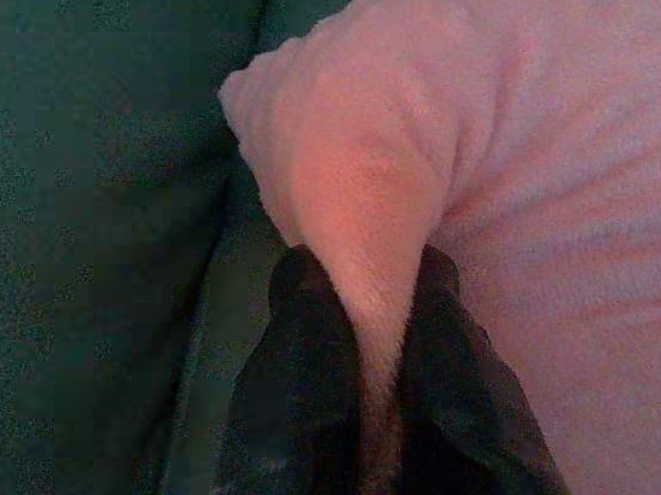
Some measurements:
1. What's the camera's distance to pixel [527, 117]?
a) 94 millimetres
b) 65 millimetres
a)
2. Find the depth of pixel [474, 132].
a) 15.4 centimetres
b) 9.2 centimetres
b)
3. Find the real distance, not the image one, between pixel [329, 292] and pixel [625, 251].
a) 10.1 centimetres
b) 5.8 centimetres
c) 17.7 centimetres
b)
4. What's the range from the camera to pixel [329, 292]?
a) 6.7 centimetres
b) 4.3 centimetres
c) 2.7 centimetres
a)
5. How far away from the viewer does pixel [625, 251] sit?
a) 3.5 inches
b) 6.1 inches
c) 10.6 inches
a)
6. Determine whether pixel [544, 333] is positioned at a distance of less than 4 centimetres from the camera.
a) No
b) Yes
a)
